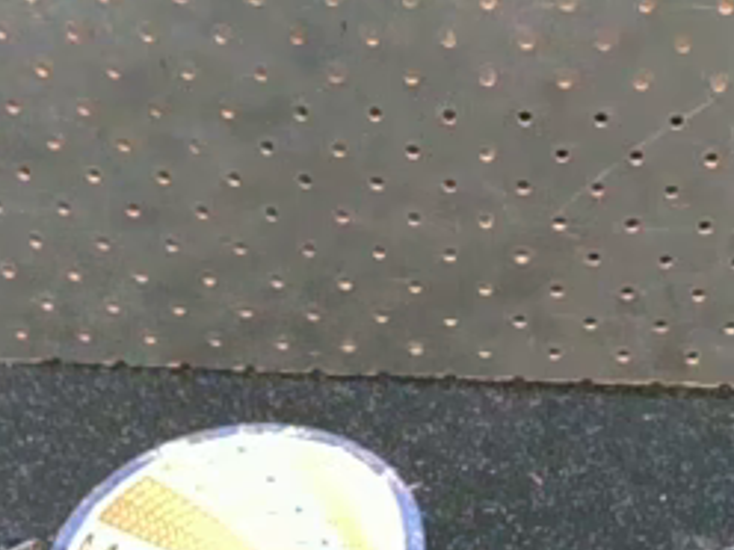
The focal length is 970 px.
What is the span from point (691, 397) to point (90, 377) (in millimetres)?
231

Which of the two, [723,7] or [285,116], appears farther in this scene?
[285,116]

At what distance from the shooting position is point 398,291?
0.363 meters

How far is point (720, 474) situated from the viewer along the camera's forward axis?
316 mm

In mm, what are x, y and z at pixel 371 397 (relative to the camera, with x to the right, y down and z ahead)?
(3, 46, 368)

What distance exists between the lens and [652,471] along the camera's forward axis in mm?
321

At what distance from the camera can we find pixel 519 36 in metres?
0.316

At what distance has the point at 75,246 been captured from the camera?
1.249 feet

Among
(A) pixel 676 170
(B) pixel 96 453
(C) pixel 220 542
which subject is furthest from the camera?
(B) pixel 96 453

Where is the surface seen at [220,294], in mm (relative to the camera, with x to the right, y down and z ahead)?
(-53, 7, 377)

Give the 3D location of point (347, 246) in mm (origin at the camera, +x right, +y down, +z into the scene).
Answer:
(-6, -10, 359)

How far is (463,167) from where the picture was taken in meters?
0.339

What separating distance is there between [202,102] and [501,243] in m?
0.116

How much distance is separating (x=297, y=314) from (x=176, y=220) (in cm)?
5.6

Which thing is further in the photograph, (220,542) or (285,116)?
(285,116)

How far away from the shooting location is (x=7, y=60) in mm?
356

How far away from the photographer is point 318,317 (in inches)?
14.70

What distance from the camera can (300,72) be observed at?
33.6cm

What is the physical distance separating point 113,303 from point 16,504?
0.279ft

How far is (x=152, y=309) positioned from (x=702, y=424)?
0.211 meters

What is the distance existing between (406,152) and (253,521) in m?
0.134

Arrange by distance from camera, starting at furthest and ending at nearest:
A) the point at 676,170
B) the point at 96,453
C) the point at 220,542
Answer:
1. the point at 96,453
2. the point at 676,170
3. the point at 220,542

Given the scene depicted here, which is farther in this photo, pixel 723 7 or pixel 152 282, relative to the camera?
pixel 152 282
